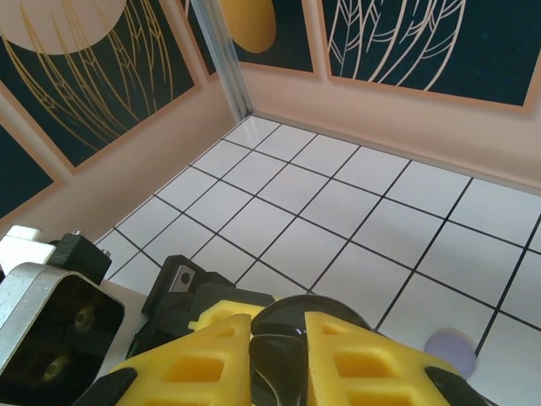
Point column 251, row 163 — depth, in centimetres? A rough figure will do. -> Depth: 70 centimetres.
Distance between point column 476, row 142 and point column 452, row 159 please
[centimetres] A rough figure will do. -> It's about 5 centimetres.
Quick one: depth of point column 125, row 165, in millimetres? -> That's 712 millimetres.
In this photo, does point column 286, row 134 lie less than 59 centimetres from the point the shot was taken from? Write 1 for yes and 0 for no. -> 0
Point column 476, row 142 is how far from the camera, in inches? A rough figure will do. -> Maybe 21 inches.
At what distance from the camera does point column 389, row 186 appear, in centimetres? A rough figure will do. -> Around 56 centimetres.
